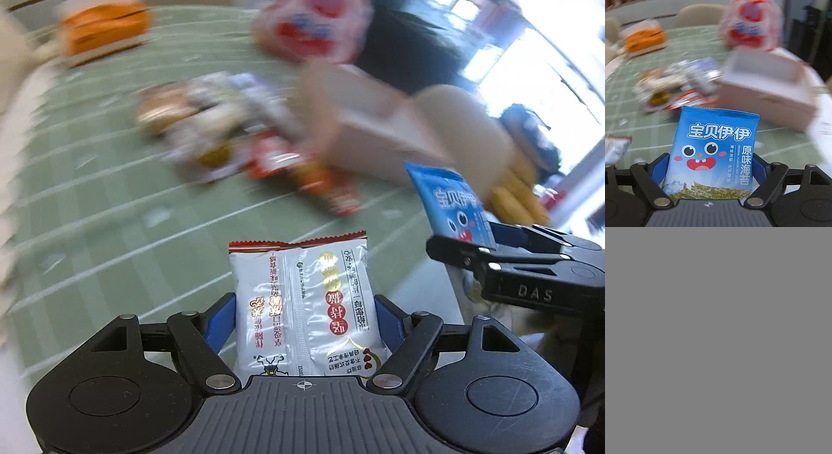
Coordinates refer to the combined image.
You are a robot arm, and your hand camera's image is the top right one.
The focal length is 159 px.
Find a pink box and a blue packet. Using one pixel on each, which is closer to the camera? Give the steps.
Pink box: pixel (766, 85), depth ≈ 38.7 cm
Blue packet: pixel (715, 150), depth ≈ 12.1 cm
Depths: 12.1 < 38.7
Answer: blue packet
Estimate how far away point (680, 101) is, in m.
0.32
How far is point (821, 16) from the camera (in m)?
1.45
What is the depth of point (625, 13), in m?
1.06
